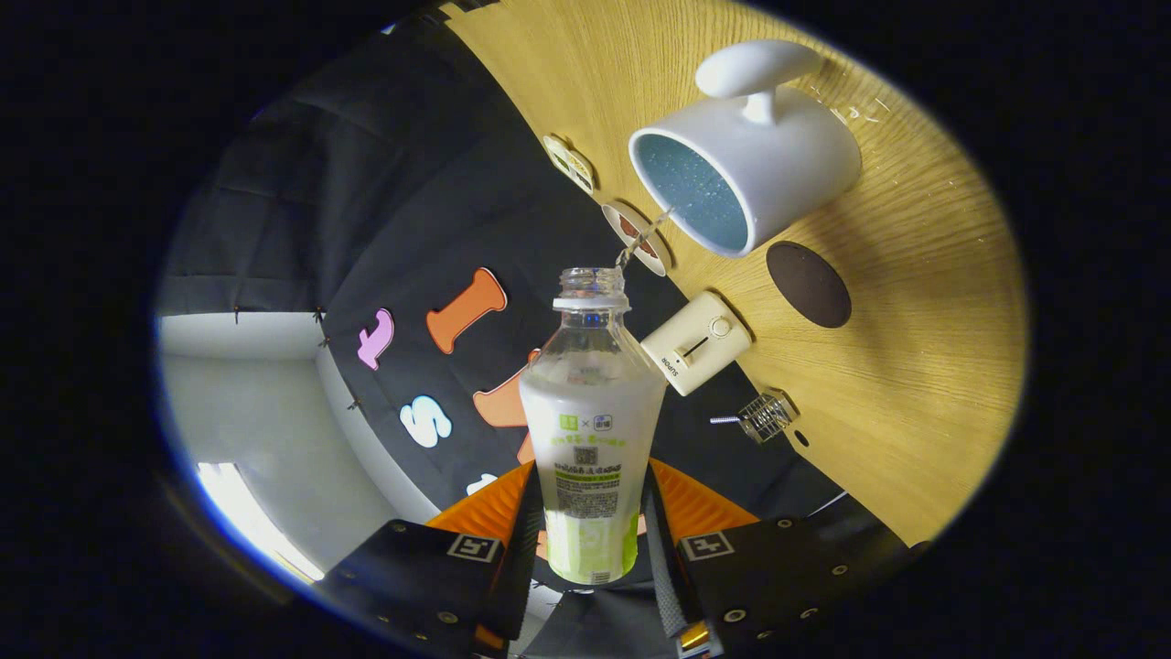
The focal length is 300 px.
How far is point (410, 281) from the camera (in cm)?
86.1
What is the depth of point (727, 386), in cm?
66.8
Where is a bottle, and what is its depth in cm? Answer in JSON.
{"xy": [591, 381], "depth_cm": 9.9}
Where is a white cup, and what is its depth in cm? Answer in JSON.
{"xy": [742, 161], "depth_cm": 5.8}
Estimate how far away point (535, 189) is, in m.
0.746
